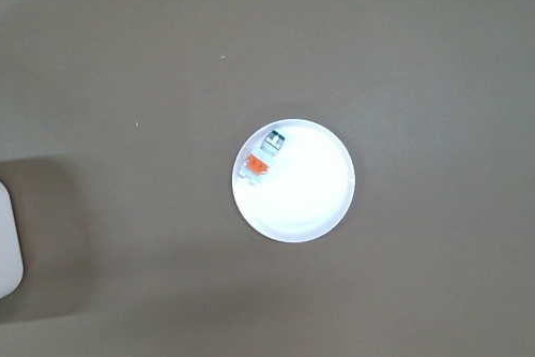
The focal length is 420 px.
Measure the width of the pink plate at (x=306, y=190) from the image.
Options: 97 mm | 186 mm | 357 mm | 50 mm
186 mm
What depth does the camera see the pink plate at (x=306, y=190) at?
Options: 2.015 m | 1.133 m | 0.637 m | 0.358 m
0.637 m
